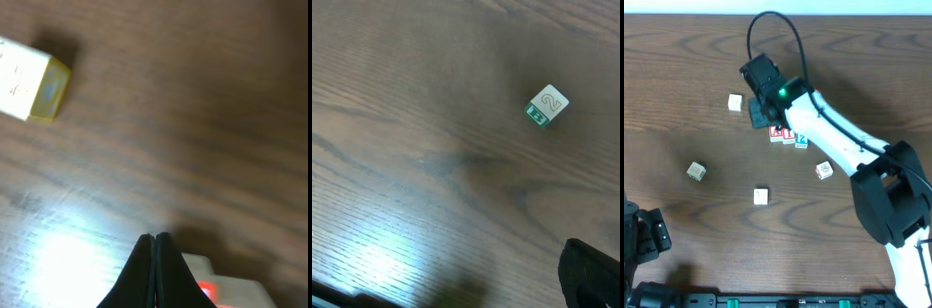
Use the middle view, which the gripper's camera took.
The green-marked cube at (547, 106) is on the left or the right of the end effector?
Pretty sure it's right.
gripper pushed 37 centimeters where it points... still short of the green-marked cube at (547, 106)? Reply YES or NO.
NO.
